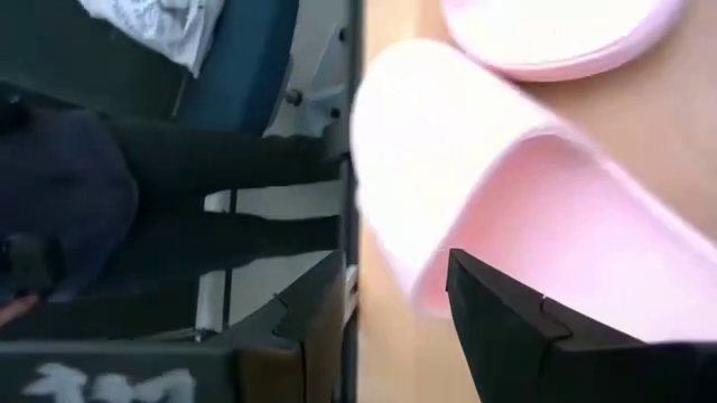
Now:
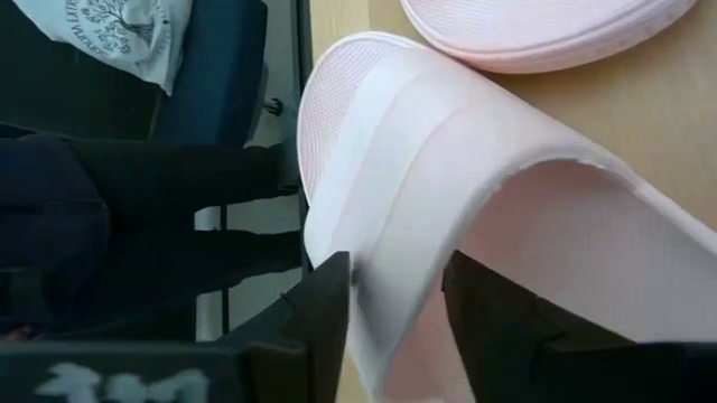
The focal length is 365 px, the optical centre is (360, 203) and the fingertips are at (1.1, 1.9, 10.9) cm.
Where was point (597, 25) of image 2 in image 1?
[598, 48]
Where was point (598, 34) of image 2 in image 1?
[599, 54]
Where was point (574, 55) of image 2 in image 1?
[579, 69]
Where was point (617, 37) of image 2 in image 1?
[612, 57]
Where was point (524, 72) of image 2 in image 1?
[540, 80]
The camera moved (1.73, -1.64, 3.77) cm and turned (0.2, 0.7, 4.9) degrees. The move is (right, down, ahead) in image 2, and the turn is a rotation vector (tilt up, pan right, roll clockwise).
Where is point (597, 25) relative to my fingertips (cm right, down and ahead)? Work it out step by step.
Match in image 1: (598, 48)
Lens distortion: small
Corrected for the turn = (598, 48) rotated by (-0.2, -0.7, -4.9) degrees = (577, 31)
Disparity in x = 577 - 597 = -20 px
Pixels from centre = 577 - 360 = 217 px
Depth = (focal length · move right - pixels from centre · move ahead) / disparity = (365 · 1.73 - 217 · 3.77) / (-20) = (631.45 - 818.09) / (-20) = -186.64 / (-20) = 9.3 cm
Right of the camera = (x - centre x) · depth / focal length = (597 - 360) · 9.3 / 365 = 6.0 cm
Down from the camera = (y - centre y) · depth / focal length = (25 - 203) · 9.3 / 365 = -4.5 cm
From the fingertips = (right, down, depth) - fingertips = (6.0, -4.5, 9.3) - (1.1, 1.9, 10.9) = (4.9, -6.4, -1.6) cm
Between the fingers? no
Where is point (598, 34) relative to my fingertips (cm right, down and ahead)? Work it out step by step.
Match in image 1: (599, 54)
Lens distortion: small
Corrected for the turn = (599, 54) rotated by (-0.2, -0.7, -4.9) degrees = (579, 37)
Disparity in x = 579 - 598 = -19 px
Pixels from centre = 579 - 360 = 219 px
Depth = (focal length · move right - pixels from centre · move ahead) / disparity = (365 · 1.73 - 219 · 3.77) / (-19) = (631.45 - 825.63) / (-19) = -194.18 / (-19) = 10.2 cm
Right of the camera ≈ 6.7 cm
Down from the camera ≈ -4.9 cm
From the fingertips = (right, down, depth) - fingertips = (6.7, -4.9, 10.2) - (1.1, 1.9, 10.9) = (5.6, -6.8, -0.7) cm
Between the fingers? no
